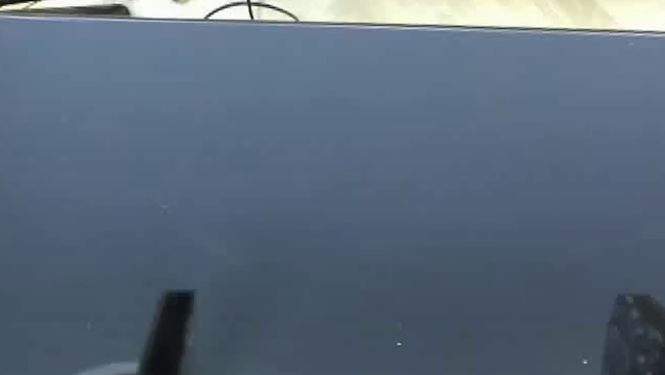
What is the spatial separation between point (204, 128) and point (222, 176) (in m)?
0.04

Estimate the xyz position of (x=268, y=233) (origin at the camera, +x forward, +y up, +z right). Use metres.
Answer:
(0.531, -0.032, -0.046)

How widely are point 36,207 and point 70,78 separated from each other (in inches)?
4.06

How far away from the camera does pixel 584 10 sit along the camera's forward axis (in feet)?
3.90

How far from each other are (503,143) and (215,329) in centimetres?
24.4

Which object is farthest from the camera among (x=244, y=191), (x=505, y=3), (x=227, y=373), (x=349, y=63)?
(x=505, y=3)

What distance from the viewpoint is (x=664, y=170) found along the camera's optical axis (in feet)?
1.57

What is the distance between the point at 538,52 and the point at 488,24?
2.529ft

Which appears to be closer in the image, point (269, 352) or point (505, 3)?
point (269, 352)

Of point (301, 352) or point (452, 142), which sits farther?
point (301, 352)

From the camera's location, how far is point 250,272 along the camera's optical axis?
0.54m

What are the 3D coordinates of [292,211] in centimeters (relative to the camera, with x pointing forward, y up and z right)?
(52.4, -1.7, -2.9)

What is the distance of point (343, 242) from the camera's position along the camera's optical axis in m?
0.52

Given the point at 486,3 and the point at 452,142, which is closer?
the point at 452,142

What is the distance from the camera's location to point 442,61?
48.3cm

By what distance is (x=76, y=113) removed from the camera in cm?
53.1

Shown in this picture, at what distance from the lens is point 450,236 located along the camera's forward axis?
51.0 centimetres

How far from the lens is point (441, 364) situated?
53.5 centimetres

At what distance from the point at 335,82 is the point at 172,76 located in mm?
111

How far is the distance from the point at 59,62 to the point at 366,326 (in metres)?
0.28

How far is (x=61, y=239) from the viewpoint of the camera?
558mm

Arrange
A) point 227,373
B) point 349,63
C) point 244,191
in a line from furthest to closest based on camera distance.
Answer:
1. point 227,373
2. point 244,191
3. point 349,63

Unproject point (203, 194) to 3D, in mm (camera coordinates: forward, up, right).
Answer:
(531, -5, -91)
